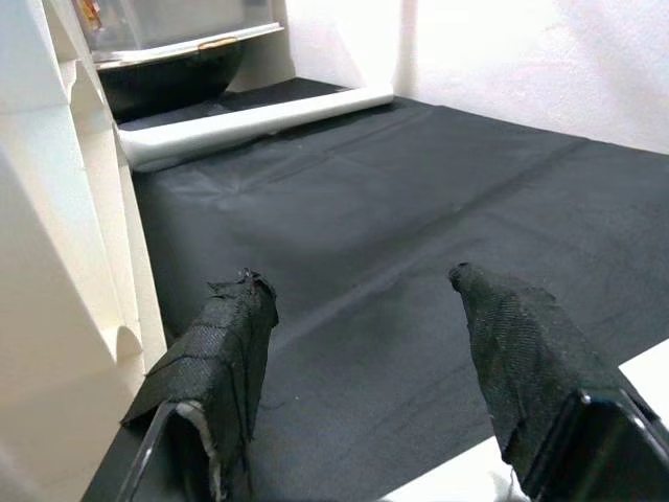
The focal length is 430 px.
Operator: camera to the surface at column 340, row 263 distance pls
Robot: About 0.316 m.
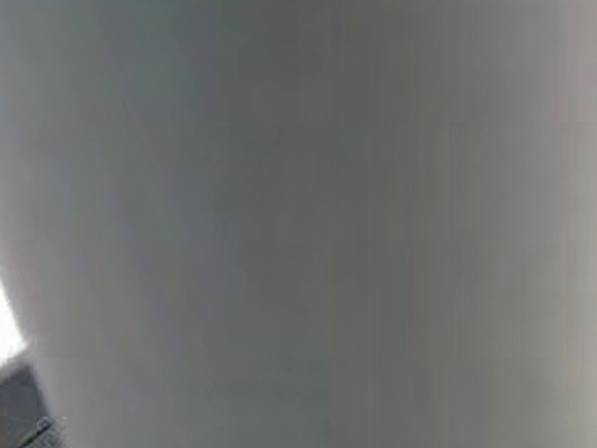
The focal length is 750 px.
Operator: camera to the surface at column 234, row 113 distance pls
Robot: About 0.042 m.
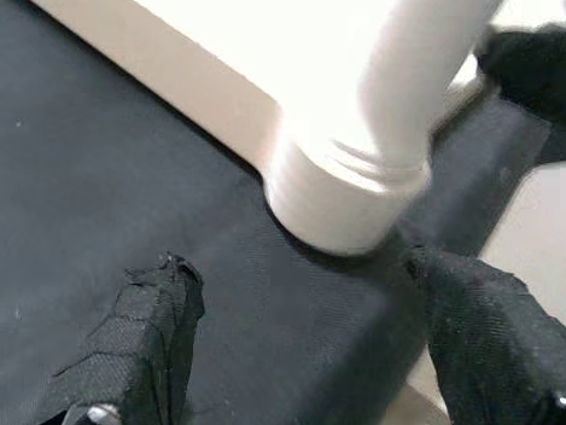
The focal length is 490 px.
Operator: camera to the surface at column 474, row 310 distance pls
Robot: About 0.080 m.
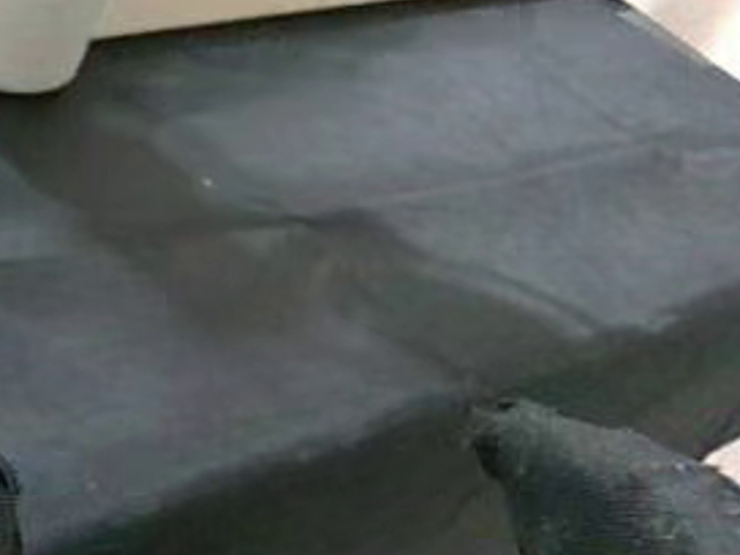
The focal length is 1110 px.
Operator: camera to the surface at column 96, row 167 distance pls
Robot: About 0.259 m.
